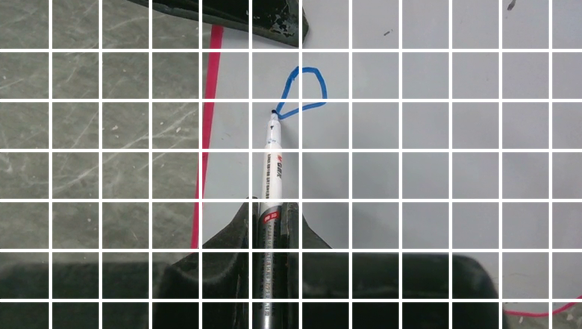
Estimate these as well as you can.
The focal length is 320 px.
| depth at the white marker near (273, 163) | 154 mm |
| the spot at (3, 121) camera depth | 332 mm |
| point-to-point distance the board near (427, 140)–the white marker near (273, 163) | 119 mm |
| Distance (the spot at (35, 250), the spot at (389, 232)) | 333 mm |
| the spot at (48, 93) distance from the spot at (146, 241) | 197 mm |
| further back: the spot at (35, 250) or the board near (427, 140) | the spot at (35, 250) |
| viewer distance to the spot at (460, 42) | 176 mm |
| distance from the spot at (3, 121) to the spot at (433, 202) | 425 mm |
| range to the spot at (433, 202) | 254 mm |
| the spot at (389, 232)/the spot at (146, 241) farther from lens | the spot at (146, 241) |
